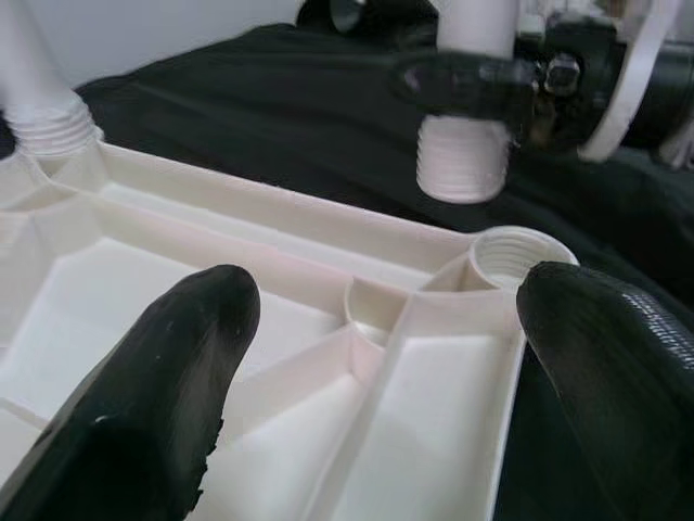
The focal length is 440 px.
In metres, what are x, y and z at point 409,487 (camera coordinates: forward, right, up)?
(0.158, 0.021, -0.082)

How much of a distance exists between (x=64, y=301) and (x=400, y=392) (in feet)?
0.641

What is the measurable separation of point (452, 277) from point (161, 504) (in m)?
0.186

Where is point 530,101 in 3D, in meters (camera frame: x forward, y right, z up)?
(0.215, 0.089, 0.079)

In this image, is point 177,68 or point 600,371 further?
point 177,68

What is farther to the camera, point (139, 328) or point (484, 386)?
point (484, 386)

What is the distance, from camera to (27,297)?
9.45 inches

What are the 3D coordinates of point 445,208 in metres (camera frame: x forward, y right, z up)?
(0.301, 0.064, 0.036)

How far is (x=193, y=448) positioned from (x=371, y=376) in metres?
0.132

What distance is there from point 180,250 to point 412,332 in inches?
6.04

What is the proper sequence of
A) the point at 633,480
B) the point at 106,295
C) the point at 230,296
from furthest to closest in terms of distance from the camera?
the point at 106,295 → the point at 230,296 → the point at 633,480

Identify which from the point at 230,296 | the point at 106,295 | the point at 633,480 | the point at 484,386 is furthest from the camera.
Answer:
the point at 106,295

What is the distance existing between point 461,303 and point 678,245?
0.167 metres

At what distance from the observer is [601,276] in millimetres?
83

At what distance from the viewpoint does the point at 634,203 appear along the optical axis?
0.989 ft

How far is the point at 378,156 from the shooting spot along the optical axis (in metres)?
0.347

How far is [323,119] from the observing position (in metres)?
0.389

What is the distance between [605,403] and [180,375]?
0.067 metres

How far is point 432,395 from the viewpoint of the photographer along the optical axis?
0.620 ft

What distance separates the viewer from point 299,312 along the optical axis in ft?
0.776

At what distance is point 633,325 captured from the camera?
2.68 inches

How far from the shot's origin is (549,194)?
0.313m

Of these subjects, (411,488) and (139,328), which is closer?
(139,328)
